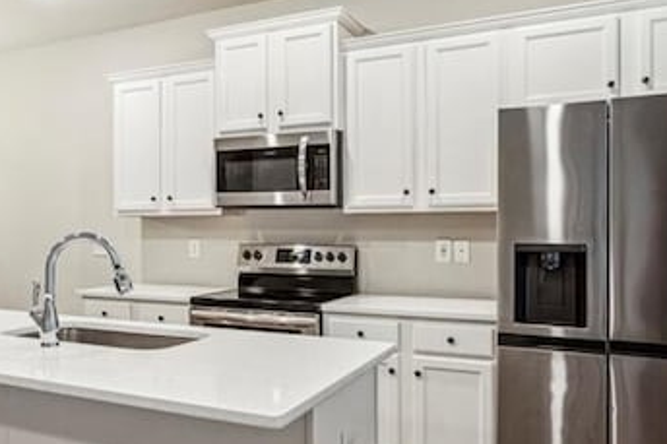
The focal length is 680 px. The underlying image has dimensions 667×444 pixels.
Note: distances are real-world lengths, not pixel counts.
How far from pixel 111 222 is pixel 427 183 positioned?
2326 mm

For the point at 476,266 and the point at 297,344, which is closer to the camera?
the point at 297,344

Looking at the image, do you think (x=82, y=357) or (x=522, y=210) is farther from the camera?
(x=522, y=210)

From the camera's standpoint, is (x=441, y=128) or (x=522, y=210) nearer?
(x=522, y=210)

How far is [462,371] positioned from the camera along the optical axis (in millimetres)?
3131

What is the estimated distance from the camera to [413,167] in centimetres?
352

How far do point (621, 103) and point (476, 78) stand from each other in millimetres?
801

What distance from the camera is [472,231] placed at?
368 centimetres

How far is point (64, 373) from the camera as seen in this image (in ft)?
5.78

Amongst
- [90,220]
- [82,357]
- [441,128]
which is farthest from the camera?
[90,220]

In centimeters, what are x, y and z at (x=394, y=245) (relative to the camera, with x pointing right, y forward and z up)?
(32, 383, -13)

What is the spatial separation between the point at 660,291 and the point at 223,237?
8.07 feet

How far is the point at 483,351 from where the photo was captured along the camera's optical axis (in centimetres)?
311

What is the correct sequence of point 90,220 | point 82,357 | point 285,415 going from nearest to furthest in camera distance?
point 285,415 < point 82,357 < point 90,220

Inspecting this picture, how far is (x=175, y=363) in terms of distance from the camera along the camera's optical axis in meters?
1.90

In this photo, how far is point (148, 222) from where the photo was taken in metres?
4.53

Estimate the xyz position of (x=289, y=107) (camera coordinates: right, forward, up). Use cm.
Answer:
(-24, 367, 61)

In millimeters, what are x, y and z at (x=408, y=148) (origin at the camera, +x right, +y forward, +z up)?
(358, 3519, 367)

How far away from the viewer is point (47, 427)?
1968mm

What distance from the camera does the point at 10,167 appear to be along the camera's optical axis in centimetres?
502

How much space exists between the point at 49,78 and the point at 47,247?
4.18ft

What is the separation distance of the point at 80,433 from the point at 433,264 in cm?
226

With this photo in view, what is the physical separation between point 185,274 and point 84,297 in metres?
0.68
